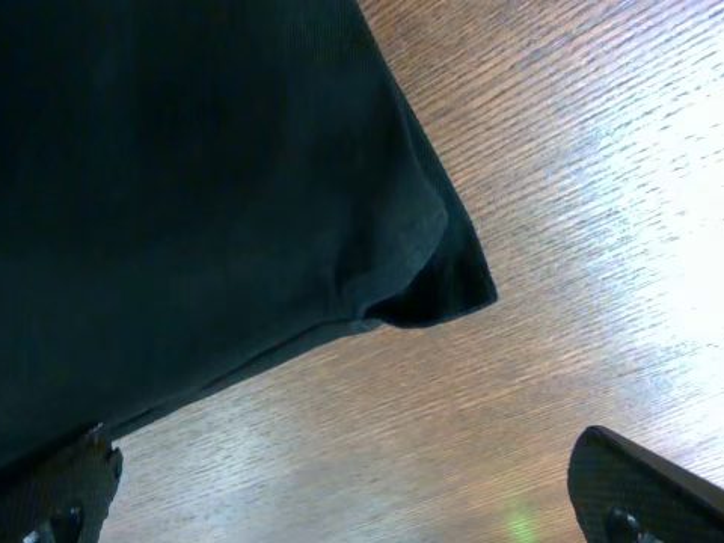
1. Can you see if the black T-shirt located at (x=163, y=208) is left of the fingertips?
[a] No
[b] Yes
b
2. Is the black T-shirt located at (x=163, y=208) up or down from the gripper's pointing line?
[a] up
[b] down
a
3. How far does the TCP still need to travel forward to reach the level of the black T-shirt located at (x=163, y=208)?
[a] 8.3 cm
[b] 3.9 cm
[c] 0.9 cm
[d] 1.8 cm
a
